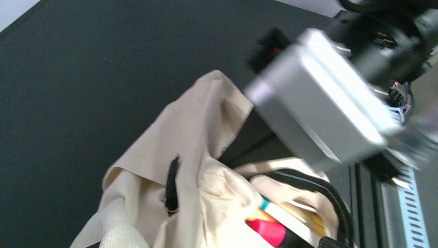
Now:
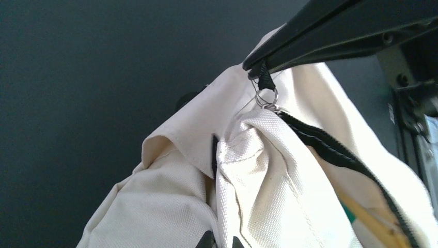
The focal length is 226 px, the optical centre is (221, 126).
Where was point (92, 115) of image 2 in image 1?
[70, 162]
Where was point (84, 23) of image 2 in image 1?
[65, 94]
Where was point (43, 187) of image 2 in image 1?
[38, 216]
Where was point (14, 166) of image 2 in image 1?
[20, 204]
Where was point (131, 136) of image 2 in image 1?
[97, 173]
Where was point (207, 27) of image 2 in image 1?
[160, 73]
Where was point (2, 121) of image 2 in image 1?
[13, 176]
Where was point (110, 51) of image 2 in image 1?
[83, 112]
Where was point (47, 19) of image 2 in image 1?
[39, 98]
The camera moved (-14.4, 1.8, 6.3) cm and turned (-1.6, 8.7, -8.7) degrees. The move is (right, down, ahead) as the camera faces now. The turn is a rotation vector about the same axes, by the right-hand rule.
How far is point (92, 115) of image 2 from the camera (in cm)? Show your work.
In image 1: (70, 162)
Lens distortion: small
Corrected for the turn = (70, 162) rotated by (1.6, -8.7, 8.7) degrees = (11, 131)
Parallax in x = 11 - 92 = -81 px
Pixels from centre = 11 - 221 = -210 px
Depth = (focal length × move right - pixels from centre × move ahead) / parallax = (226 × (-14.4) - (-210) × 6.3) / (-81) = (-3254.4 - (-1323)) / (-81) = -1931.4 / (-81) = 23.8 cm
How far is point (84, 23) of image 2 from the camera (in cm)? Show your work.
In image 1: (65, 94)
Lens distortion: small
Corrected for the turn = (65, 94) rotated by (1.6, -8.7, 8.7) degrees = (15, 54)
Parallax in x = 15 - 84 = -69 px
Pixels from centre = 15 - 221 = -206 px
Depth = (focal length × move right - pixels from centre × move ahead) / parallax = (226 × (-14.4) - (-206) × 6.3) / (-69) = (-3254.4 - (-1297.8)) / (-69) = -1956.6 / (-69) = 28.4 cm
